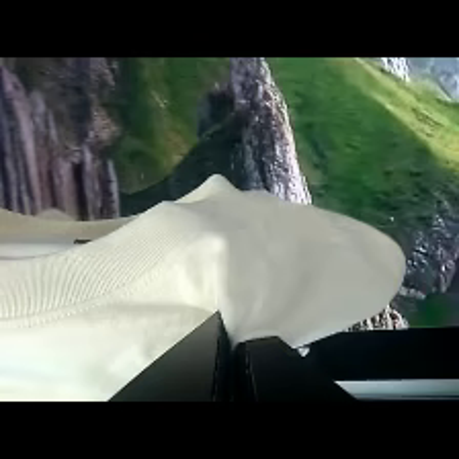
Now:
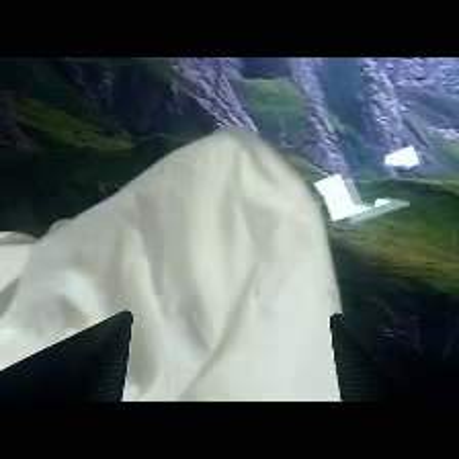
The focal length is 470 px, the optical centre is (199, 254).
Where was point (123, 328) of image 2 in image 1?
on the gripper
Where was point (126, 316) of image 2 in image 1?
on the gripper
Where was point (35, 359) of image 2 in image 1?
on the gripper
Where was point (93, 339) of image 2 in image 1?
on the gripper
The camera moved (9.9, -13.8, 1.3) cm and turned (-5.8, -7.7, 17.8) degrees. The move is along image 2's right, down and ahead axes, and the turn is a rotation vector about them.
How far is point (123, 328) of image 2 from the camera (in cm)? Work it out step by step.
In image 1: it moves with the camera, so can't triangulate
Depth ≈ 15.5 cm
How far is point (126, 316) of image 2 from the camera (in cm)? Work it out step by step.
In image 1: it moves with the camera, so can't triangulate
Depth ≈ 16.2 cm
